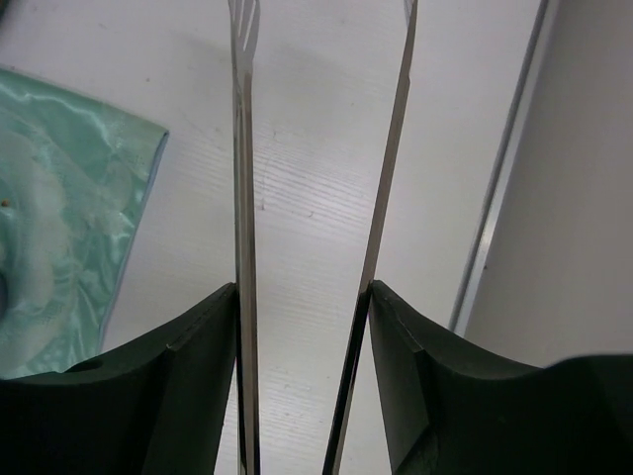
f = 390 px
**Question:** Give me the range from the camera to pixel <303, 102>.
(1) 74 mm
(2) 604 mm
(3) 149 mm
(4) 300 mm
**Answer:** (4)

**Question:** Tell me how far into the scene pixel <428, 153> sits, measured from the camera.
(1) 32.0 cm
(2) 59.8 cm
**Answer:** (1)

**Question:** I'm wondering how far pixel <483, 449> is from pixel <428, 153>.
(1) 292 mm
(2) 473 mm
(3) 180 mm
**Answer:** (1)

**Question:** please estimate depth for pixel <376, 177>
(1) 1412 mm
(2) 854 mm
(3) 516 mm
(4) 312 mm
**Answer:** (4)

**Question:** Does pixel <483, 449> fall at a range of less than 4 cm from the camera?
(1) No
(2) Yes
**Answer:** (1)

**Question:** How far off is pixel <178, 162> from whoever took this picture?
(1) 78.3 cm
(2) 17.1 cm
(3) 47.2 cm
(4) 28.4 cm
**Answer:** (4)

